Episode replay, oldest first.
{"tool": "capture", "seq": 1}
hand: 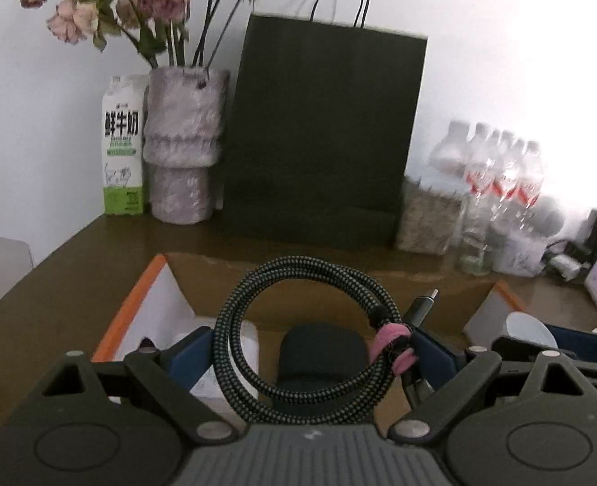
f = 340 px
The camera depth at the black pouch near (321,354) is 10.0 in.
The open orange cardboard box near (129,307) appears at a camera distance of 8.2 in.
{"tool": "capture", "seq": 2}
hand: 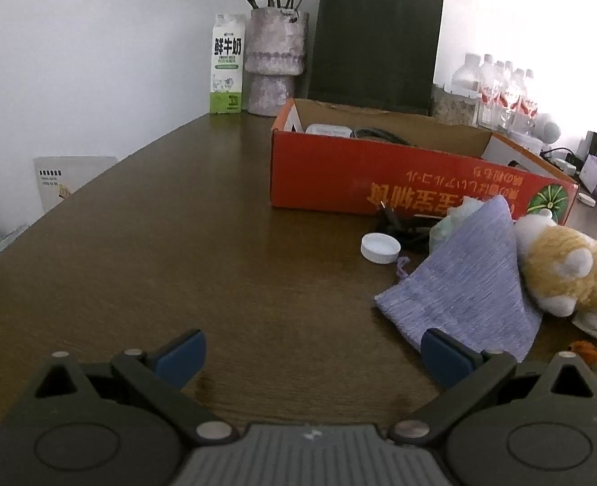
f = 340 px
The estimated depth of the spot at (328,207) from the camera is 12.0 in.
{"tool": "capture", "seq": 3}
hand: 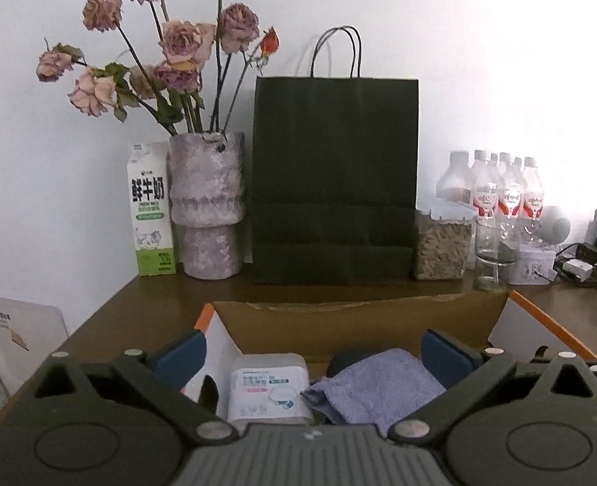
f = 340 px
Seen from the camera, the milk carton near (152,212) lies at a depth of 21.5 in.
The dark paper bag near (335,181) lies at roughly 19.7 in from the camera.
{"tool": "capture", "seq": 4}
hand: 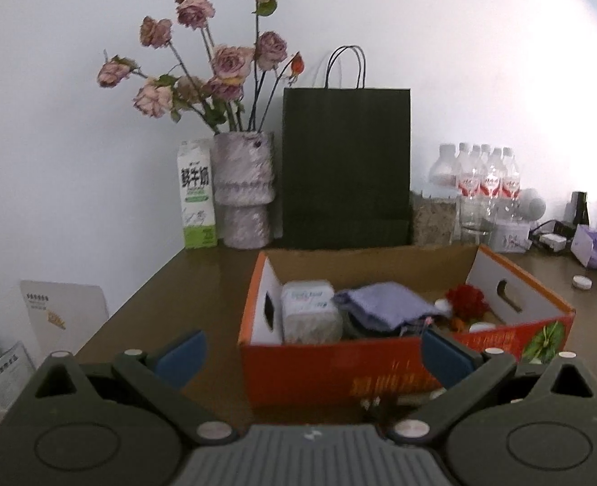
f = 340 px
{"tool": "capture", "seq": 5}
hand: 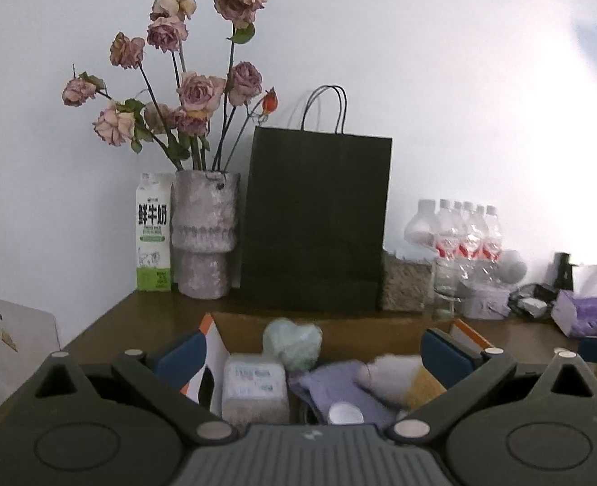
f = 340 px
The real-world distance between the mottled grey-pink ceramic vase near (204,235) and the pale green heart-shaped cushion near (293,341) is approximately 12.6 in.
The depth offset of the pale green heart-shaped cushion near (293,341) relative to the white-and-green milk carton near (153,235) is -10.6 in.
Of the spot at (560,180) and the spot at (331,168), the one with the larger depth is the spot at (560,180).
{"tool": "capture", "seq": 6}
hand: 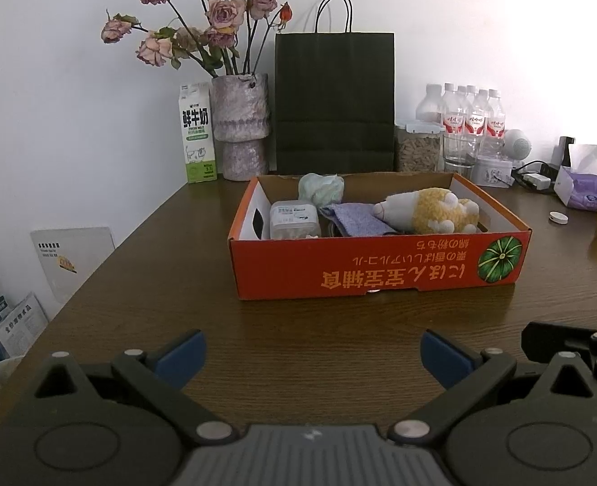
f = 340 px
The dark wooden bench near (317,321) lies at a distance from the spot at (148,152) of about 30.0 in.
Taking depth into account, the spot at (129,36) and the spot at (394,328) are 36.8 in apart.
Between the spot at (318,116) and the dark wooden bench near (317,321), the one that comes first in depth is the dark wooden bench near (317,321).
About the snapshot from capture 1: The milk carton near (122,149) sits 18.8 in from the camera.
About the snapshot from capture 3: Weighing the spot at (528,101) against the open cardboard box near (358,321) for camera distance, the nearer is the open cardboard box near (358,321).
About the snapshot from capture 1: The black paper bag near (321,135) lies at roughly 17.6 in from the camera.
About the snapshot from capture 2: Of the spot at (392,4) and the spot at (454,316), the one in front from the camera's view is the spot at (454,316).
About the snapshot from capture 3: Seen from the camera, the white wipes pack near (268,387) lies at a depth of 9.5 in.
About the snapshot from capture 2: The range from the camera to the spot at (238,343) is 6.9 in.
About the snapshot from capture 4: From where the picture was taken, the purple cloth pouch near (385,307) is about 13.6 in away.
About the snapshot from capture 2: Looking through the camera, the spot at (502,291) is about 7.1 in away.
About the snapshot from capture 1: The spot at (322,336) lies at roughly 10.8 in from the camera.
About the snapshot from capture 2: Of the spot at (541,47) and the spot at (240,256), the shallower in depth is the spot at (240,256).
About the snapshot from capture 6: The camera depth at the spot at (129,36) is 27.7 in.
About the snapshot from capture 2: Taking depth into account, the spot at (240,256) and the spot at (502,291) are 7.2 in apart.
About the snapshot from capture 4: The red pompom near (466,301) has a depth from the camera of 15.4 in.
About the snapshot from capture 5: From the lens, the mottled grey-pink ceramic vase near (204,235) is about 23.6 in away.
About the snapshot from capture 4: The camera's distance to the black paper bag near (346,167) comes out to 25.3 in.
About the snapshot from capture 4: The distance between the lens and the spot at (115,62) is 20.4 in.
